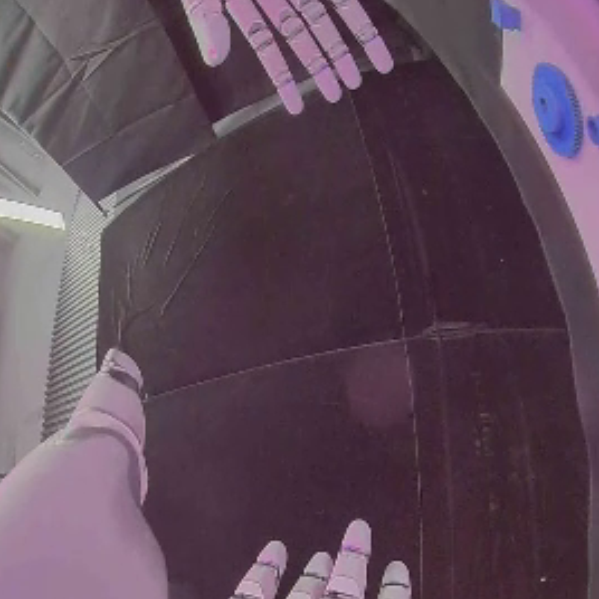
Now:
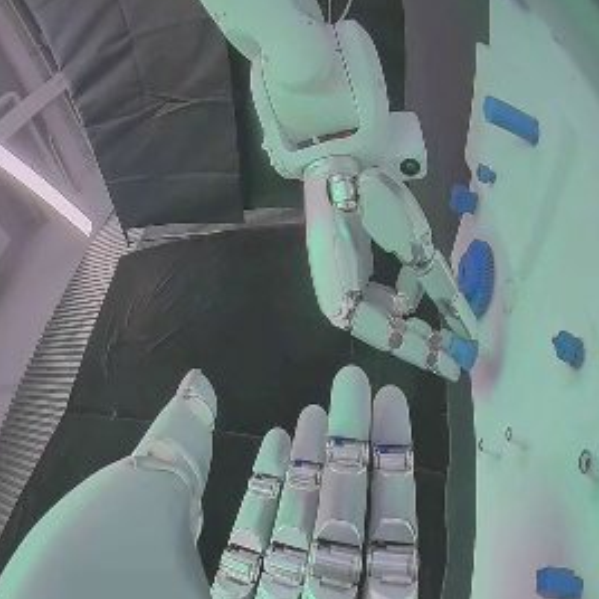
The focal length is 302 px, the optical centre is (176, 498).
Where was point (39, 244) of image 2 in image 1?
[19, 262]
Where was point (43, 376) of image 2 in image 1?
[65, 387]
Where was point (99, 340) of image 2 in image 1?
[108, 326]
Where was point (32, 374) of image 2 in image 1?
[53, 390]
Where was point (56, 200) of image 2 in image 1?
[20, 211]
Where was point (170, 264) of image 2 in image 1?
[156, 213]
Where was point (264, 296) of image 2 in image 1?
[267, 198]
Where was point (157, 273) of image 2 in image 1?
[145, 229]
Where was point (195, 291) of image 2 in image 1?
[191, 227]
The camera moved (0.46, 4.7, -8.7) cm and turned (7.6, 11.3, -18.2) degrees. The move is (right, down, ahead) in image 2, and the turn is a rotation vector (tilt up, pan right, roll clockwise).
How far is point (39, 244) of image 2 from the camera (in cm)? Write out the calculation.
Match in image 1: (19, 262)
Lens distortion: too large to triangulate
Estimated depth: about 185.8 cm
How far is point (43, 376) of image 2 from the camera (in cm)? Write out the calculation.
Match in image 1: (65, 387)
Lens distortion: too large to triangulate
Estimated depth: about 133.0 cm
